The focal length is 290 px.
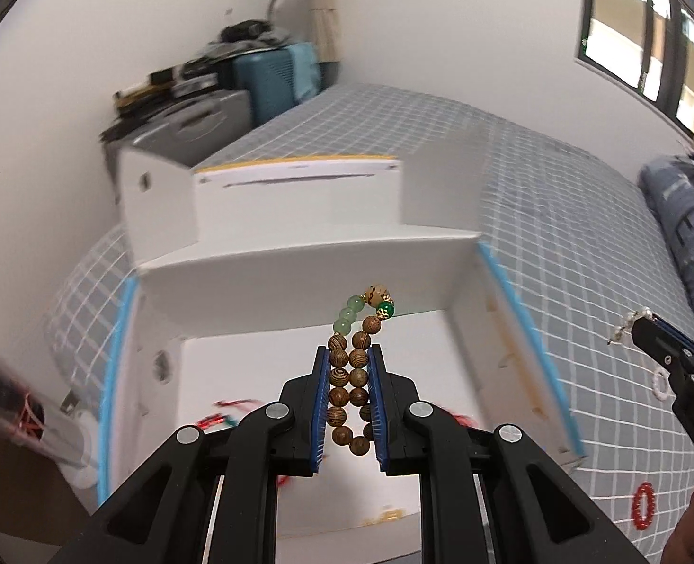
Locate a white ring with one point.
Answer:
(660, 384)

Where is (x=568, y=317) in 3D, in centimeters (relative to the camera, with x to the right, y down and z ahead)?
(34.9, 5.5, 35.7)

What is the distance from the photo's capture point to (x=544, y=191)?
65.1cm

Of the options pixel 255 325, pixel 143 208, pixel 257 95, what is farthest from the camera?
pixel 257 95

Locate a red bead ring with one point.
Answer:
(644, 505)

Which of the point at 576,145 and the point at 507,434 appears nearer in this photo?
the point at 507,434

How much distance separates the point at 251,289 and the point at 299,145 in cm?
57.6

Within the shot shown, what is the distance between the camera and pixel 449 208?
0.326 m

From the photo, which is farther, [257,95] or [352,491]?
[257,95]

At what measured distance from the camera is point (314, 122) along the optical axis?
2.640 feet

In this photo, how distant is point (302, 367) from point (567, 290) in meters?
0.450

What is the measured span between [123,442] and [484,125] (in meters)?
1.185

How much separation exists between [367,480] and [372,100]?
111.1cm

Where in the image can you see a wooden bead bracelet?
(352, 379)

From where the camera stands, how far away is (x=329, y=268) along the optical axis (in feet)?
0.863

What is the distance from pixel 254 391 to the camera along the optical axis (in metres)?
0.273

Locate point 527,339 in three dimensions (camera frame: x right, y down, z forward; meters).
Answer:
(0.149, 0.047, 0.204)

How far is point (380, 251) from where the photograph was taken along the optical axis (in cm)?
25.9

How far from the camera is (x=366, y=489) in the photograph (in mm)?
217

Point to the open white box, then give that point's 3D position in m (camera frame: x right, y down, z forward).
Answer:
(468, 355), at (0.139, 0.084, 0.304)

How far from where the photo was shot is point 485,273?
26.0cm
